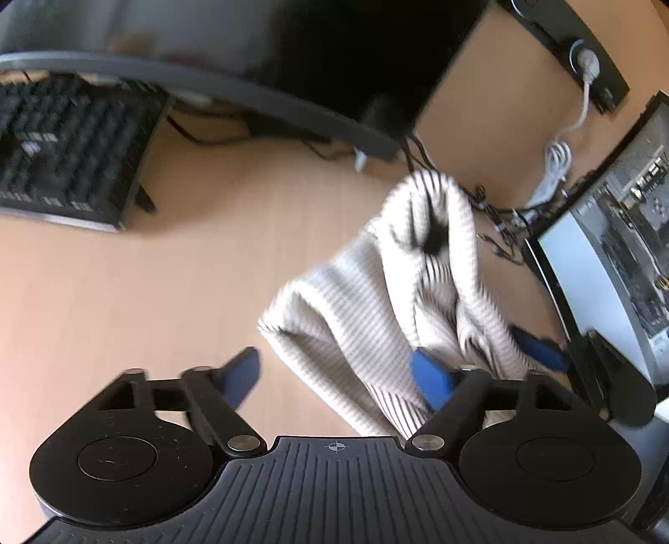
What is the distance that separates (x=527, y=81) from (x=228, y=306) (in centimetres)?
47.5

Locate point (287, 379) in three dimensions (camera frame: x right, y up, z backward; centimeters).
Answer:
(-3.8, -7.1, -17.9)

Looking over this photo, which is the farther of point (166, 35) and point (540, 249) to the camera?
point (540, 249)

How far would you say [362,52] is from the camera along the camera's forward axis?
0.528 ft

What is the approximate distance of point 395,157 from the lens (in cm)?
22.0

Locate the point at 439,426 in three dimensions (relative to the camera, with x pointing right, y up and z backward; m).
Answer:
(0.022, -0.038, -0.063)

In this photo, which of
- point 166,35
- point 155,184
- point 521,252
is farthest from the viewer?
point 521,252

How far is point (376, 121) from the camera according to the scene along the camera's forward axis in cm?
19.8

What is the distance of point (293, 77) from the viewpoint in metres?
0.171

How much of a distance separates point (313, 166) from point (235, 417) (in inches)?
12.06

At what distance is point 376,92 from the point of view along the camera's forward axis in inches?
7.16

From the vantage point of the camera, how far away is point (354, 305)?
0.511 ft

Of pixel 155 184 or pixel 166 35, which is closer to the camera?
pixel 166 35

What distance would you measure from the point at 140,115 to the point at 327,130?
0.504 feet

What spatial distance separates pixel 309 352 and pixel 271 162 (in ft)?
0.720

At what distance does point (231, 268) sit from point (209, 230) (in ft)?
0.125

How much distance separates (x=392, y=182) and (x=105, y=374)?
375mm

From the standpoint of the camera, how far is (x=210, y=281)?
19.5 centimetres

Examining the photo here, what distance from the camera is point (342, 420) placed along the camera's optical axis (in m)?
0.172

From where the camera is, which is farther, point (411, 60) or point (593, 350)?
point (411, 60)

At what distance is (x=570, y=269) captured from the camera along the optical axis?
1.280 ft

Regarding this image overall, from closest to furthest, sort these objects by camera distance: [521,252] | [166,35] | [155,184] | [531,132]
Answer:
[166,35]
[155,184]
[531,132]
[521,252]

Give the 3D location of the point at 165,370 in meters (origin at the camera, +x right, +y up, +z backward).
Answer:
(-0.105, -0.061, -0.145)
